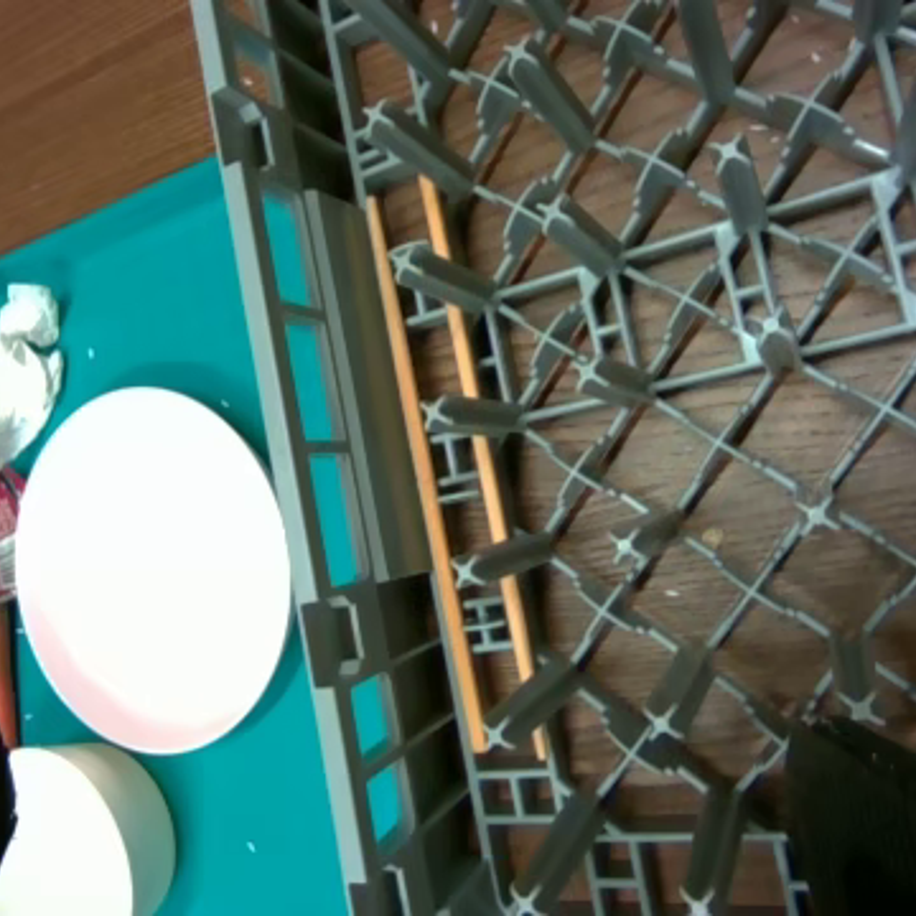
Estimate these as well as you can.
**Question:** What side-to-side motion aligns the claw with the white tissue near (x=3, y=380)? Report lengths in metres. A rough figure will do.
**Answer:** left by 0.22 m

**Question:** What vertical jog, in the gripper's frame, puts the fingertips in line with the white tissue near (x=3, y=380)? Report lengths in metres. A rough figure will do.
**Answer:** down by 0.08 m

